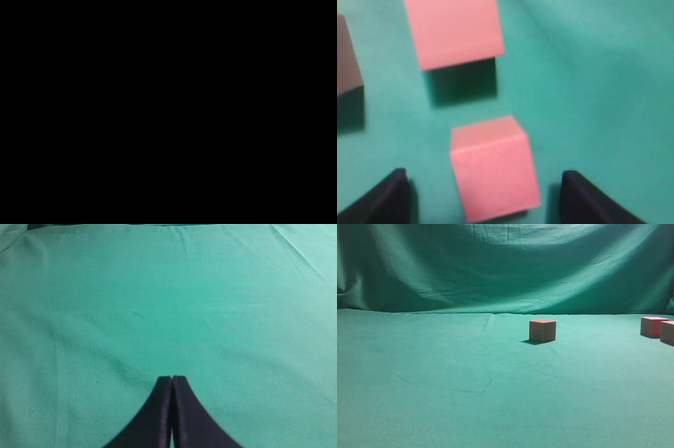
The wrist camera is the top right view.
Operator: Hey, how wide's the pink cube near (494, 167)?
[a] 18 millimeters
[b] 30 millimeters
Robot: b
